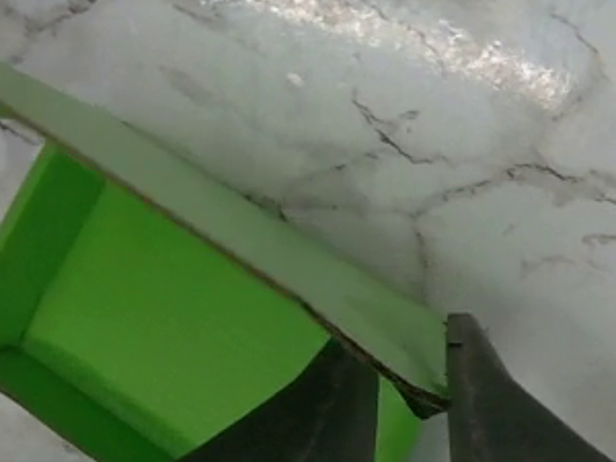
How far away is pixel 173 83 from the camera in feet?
0.83

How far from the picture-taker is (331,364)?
0.12 meters

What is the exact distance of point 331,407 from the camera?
9.8 cm

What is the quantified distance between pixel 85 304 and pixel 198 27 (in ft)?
0.30

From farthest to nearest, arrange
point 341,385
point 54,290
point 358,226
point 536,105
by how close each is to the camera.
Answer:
1. point 54,290
2. point 358,226
3. point 536,105
4. point 341,385

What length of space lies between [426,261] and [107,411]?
107 mm

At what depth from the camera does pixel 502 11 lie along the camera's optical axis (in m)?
0.21

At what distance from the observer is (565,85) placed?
0.21 metres

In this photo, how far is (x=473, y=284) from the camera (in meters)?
0.22

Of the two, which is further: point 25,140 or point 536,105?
point 25,140

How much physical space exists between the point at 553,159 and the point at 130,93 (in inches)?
5.20

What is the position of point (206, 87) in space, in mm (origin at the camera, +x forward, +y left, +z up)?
(250, 30, 43)

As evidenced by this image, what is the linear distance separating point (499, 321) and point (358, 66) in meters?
0.08

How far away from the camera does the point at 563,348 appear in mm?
208

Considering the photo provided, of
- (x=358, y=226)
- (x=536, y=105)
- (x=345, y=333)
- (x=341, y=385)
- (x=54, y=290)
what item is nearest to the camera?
(x=341, y=385)

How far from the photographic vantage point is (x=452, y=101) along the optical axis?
0.22 m

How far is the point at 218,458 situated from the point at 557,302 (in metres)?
0.14

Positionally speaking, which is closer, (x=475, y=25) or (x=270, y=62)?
(x=475, y=25)

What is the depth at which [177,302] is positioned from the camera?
0.25 meters

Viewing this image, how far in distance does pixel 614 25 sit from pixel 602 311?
75mm

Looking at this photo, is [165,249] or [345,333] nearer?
[345,333]

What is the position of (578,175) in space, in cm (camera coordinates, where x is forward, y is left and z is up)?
(20.5, -7.1, 1.5)

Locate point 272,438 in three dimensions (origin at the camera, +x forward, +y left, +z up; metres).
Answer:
(0.090, 0.004, -0.023)
